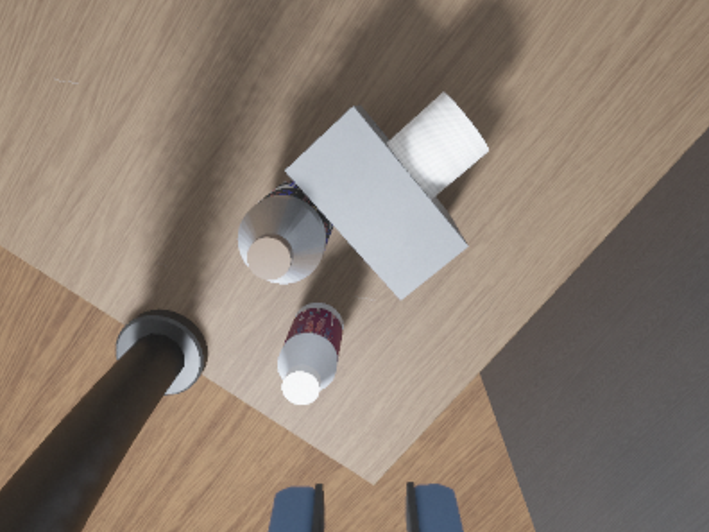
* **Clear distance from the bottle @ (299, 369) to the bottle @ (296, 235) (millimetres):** 56 mm
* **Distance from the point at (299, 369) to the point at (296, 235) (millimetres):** 110 mm
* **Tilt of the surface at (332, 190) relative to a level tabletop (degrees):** 0°
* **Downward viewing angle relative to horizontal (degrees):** 74°
